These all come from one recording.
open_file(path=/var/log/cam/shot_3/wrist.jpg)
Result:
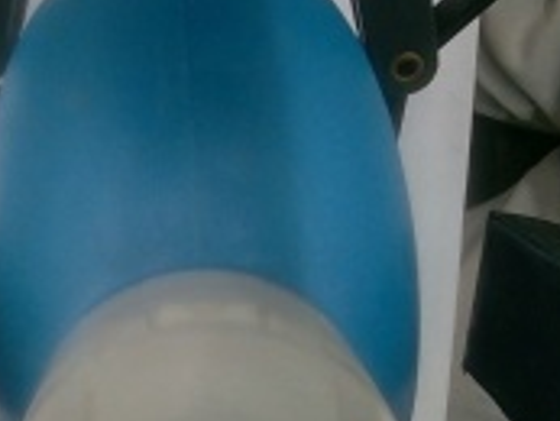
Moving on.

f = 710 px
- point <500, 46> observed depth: 504 mm
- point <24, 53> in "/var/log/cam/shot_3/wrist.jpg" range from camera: 79 mm
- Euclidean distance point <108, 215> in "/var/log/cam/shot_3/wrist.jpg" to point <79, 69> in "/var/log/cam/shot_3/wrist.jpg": 17 mm
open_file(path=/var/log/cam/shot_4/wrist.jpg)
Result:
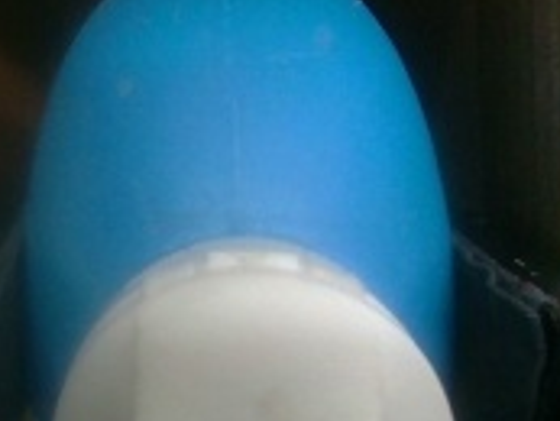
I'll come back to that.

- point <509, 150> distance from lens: 86 mm
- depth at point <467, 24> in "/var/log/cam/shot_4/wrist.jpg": 95 mm
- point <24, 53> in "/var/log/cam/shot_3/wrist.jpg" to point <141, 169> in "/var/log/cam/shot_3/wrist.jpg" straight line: 28 mm
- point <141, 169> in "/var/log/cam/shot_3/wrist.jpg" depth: 63 mm
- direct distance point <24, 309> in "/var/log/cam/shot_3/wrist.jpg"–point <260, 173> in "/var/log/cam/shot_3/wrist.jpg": 27 mm
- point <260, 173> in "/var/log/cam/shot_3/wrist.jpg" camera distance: 57 mm
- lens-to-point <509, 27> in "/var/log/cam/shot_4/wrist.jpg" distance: 98 mm
